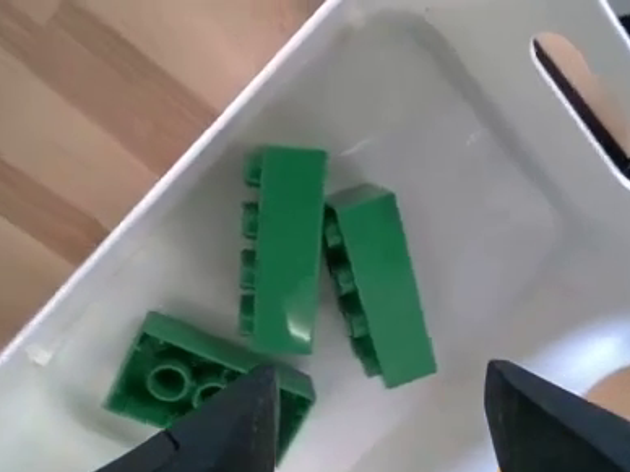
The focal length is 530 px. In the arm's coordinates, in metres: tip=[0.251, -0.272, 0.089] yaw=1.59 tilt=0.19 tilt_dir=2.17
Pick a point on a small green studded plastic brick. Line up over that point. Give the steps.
Small green studded plastic brick: pixel (182, 364)
Where the gripper would land: (336, 294)
Error right in the picture ≈ -0.052 m
Error up in the picture ≈ -0.024 m
Picture right, in the arm's axes = (cos(yaw), sin(yaw)) = (cos(1.59), sin(1.59)) = (-0.019, 1.000)
Picture up, in the arm's axes = (-sin(yaw), cos(yaw)) = (-1.000, -0.019)
Move = error right * picture right + error up * picture up = -0.052 * (-0.019, 1.000) + (-0.024) * (-1.000, -0.019) = (0.025, -0.052) m
Target = tip + move = (0.251, -0.272) + (0.025, -0.052) = (0.276, -0.324) m
Length of the move = sqrt(0.025^2 + (-0.052)^2) = 0.058 m
Lined up already (within 0.02 m)? 0.058 >= 0.02, so no
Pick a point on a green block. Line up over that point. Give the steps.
Green block: pixel (366, 242)
Where the gripper would land: (336, 294)
Error right in the picture ≈ 0.009 m
Error up in the picture ≈ 0.018 m
Picture right, in the arm's axes = (cos(yaw), sin(yaw)) = (cos(1.59), sin(1.59)) = (-0.019, 1.000)
Picture up, in the arm's axes = (-sin(yaw), cos(yaw)) = (-1.000, -0.019)
Move = error right * picture right + error up * picture up = 0.009 * (-0.019, 1.000) + 0.018 * (-1.000, -0.019) = (-0.018, 0.009) m
Target = tip + move = (0.251, -0.272) + (-0.018, 0.009) = (0.233, -0.263) m
Length of the move = sqrt((-0.018)^2 + 0.009^2) = 0.02012 m
Lined up already (within 0.02 m)? 0.02012 >= 0.02, so no
